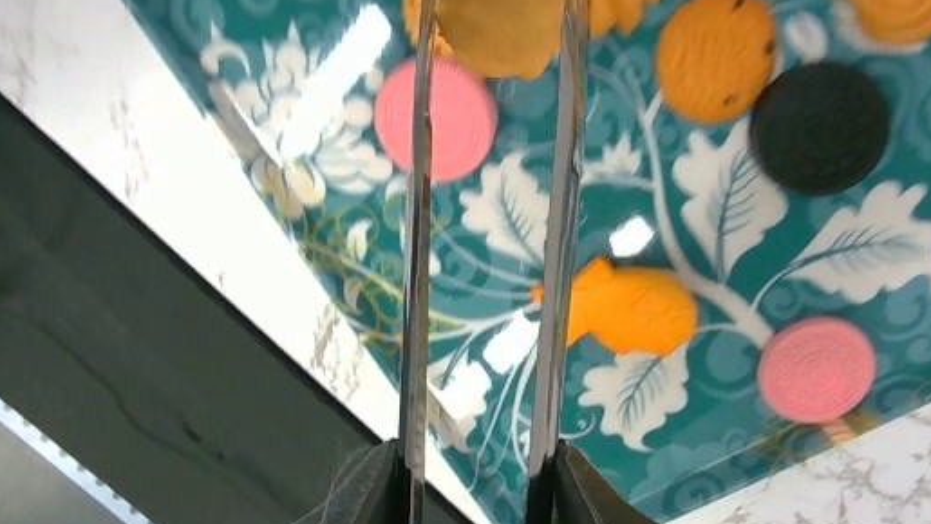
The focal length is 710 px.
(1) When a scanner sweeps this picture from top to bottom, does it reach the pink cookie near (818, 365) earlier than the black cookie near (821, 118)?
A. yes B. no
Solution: B. no
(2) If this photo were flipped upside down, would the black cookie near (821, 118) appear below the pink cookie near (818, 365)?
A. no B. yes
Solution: B. yes
